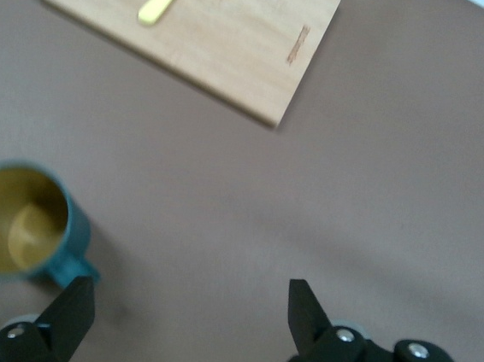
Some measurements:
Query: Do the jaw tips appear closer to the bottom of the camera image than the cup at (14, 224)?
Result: yes
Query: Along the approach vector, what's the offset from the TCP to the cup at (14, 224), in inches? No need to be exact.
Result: approximately 6 inches
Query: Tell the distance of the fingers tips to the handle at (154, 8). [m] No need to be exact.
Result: approximately 0.36 metres
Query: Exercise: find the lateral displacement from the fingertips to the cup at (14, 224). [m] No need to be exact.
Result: left: 0.18 metres
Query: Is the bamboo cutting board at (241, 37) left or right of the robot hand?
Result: right
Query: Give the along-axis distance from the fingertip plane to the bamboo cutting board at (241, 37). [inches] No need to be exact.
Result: approximately 11 inches
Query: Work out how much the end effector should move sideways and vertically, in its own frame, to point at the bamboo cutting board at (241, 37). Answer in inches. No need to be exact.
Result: right: 2 inches, up: 8 inches
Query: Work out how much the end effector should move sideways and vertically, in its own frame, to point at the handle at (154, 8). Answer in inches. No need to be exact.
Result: left: 2 inches, up: 9 inches
